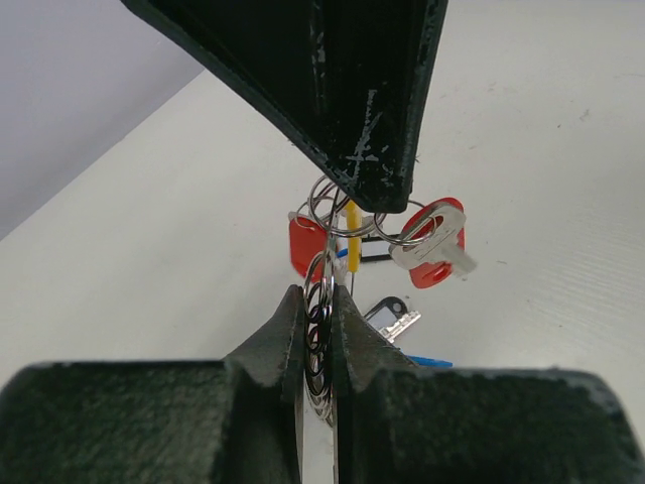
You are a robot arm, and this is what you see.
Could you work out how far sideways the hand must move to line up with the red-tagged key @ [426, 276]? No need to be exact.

right 0.03 m

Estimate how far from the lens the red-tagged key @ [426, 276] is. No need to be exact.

0.13 m

